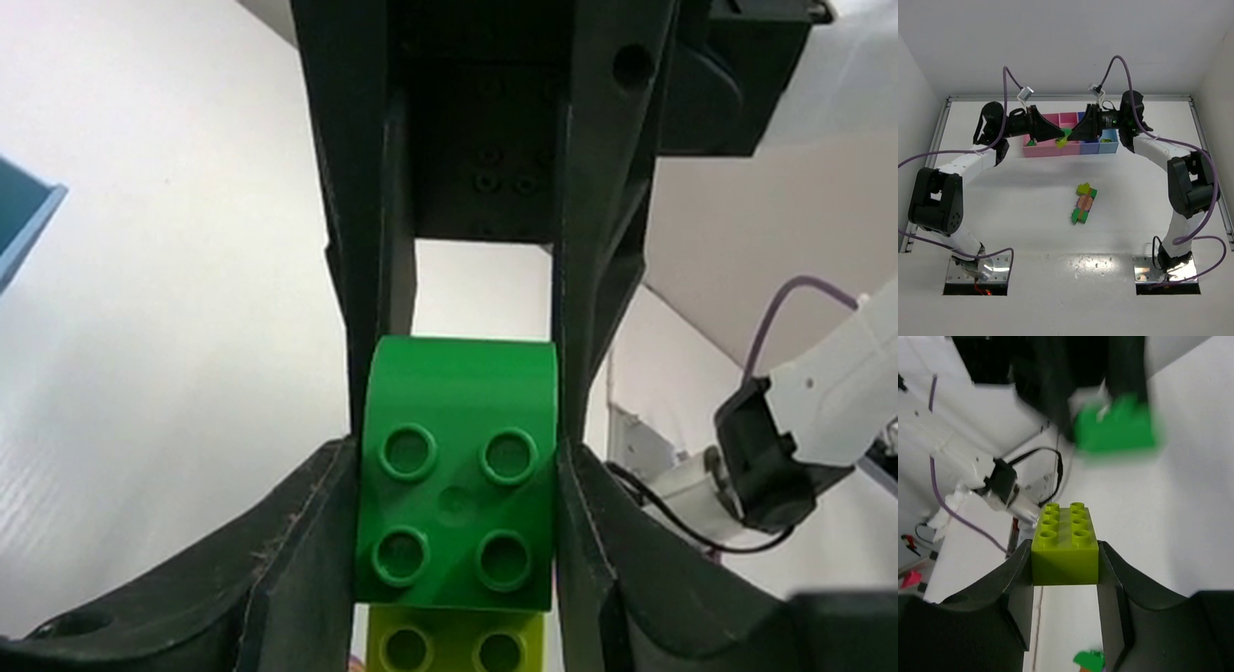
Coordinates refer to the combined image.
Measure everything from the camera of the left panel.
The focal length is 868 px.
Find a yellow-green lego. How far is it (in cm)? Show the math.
Location: (455, 653)
Edge pixels: (367, 648), (544, 657)
Size in the image = √((544 − 367)² + (657 − 648)²) = 177 px
Actual size ≈ 2.9 cm
Depth = focal length × actual size / size in the image = 868 × 2.9 / 177 = 14.2 cm
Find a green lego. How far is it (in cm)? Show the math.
Location: (455, 470)
Edge pixels: (451, 610), (463, 341)
Size in the image = √((463 − 451)² + (610 − 341)²) = 269 px
Actual size ≈ 4.5 cm
Depth = focal length × actual size / size in the image = 868 × 4.5 / 269 = 14.5 cm
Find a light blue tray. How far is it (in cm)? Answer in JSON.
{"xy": [0, 187], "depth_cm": 38.1}
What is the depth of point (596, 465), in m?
0.13
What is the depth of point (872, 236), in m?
0.81
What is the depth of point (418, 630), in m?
0.14
